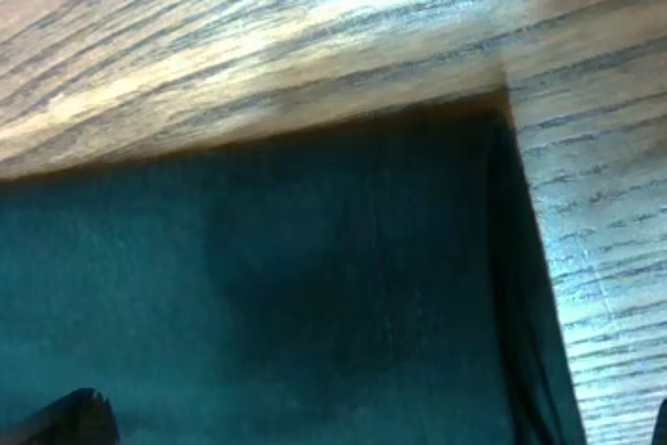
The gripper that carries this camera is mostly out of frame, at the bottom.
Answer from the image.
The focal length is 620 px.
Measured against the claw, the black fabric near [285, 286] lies left.
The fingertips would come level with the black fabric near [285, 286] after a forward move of 5 cm.
